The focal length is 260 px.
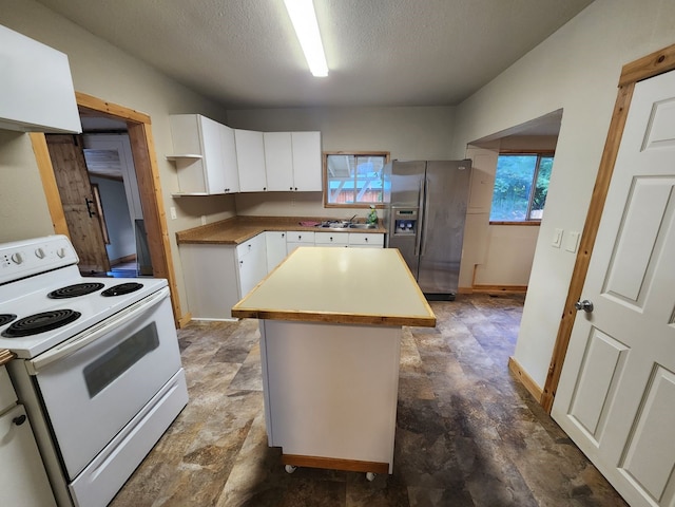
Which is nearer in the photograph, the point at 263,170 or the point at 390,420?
the point at 390,420

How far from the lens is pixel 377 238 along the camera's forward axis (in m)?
3.62

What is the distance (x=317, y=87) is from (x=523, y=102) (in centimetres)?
203

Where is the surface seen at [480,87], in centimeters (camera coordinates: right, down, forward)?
(158, -184, 290)

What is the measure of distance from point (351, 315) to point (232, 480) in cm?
115

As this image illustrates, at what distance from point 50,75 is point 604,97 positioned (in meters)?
2.81

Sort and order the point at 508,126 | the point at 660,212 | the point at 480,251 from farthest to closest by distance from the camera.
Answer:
the point at 480,251 → the point at 508,126 → the point at 660,212

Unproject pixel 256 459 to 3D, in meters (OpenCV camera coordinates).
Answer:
(-0.46, 1.17, 1.48)

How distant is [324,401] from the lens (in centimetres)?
134

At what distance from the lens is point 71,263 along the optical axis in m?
1.59

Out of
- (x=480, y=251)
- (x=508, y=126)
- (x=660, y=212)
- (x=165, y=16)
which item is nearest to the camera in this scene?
(x=660, y=212)

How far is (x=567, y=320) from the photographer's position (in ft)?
5.36

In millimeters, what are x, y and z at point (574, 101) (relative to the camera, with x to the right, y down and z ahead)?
(1459, -933, 1614)

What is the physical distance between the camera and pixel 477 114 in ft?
9.95

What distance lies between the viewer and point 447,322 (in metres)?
3.01

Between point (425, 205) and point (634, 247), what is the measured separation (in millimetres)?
2184

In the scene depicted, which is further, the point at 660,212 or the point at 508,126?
the point at 508,126

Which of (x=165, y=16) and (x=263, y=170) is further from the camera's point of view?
(x=263, y=170)

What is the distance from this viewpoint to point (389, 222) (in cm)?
347

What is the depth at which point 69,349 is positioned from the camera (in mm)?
1019

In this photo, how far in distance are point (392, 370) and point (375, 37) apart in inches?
87.8

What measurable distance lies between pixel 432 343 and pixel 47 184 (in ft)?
10.4

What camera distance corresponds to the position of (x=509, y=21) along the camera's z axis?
1696mm
